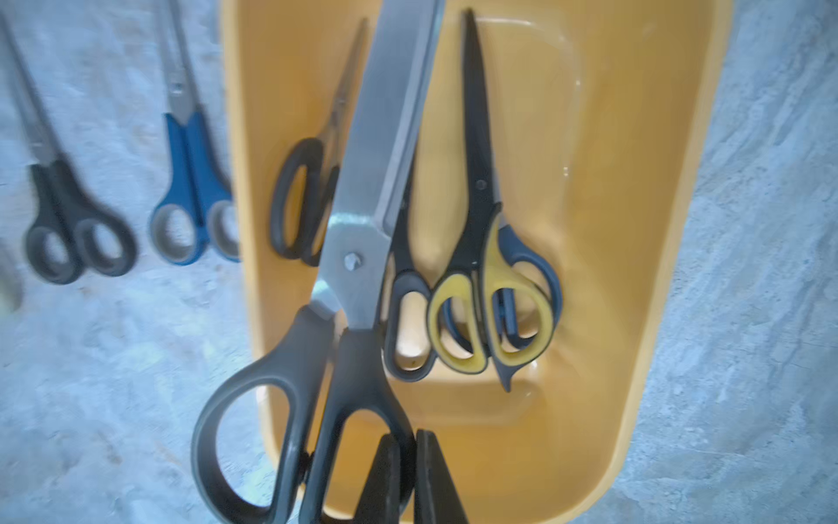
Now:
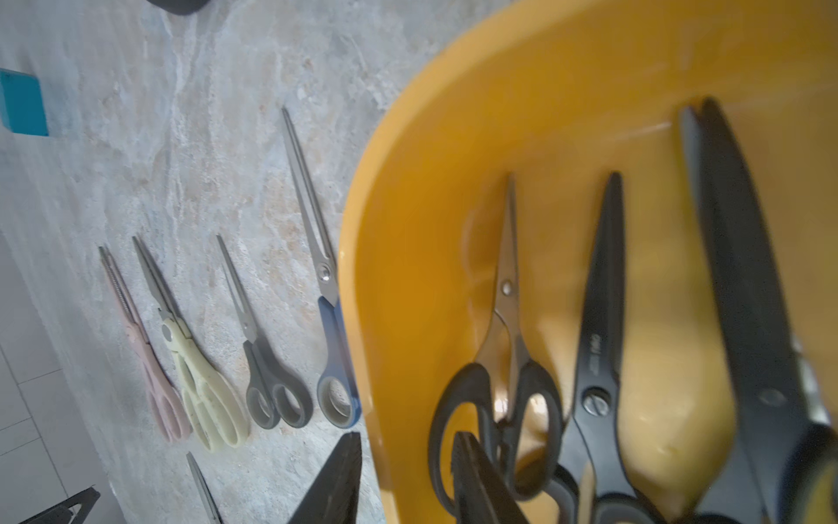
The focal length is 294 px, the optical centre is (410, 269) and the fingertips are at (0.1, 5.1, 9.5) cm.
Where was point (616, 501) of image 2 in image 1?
[405, 274]
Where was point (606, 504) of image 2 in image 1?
[400, 277]
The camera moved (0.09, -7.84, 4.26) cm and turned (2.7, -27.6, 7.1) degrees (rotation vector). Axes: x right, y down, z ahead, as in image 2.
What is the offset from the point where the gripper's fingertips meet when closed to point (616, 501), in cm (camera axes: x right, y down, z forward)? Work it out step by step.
Same point in image 1: (405, 274)
Lens distortion: small
Corrected for the turn = (405, 274) rotated by (-2.7, 27.6, -7.1) degrees = (559, 281)
Disparity in y = 281 - 501 = -220 px
Pixels from centre = 281 - 269 = 12 px
Depth = (focal length · move down - pixels from centre · move ahead) / disparity = (294 · (-7.84) - 12 · 4.26) / (-220) = (-2304.96 - 51.12) / (-220) = -2356.08 / (-220) = 10.7 cm
Right of the camera ≈ 7.6 cm
Down from the camera ≈ 7.9 cm
From the fingertips = (right, down, depth) - fingertips = (7.6, 7.9, 10.7) - (0.1, 5.1, 9.5) = (7.5, 2.8, 1.2) cm
Between the fingers? no
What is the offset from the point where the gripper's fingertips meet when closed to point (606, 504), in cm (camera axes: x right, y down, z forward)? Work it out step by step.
Same point in image 1: (400, 277)
Lens distortion: small
Corrected for the turn = (400, 277) rotated by (-2.7, 27.6, -7.1) degrees = (553, 284)
Disparity in y = 284 - 504 = -220 px
Pixels from centre = 284 - 269 = 15 px
Depth = (focal length · move down - pixels from centre · move ahead) / disparity = (294 · (-7.84) - 15 · 4.26) / (-220) = (-2304.96 - 63.9) / (-220) = -2368.86 / (-220) = 10.8 cm
Right of the camera ≈ 7.3 cm
Down from the camera ≈ 8.1 cm
From the fingertips = (right, down, depth) - fingertips = (7.3, 8.1, 10.8) - (0.1, 5.1, 9.5) = (7.2, 3.0, 1.3) cm
Between the fingers? no
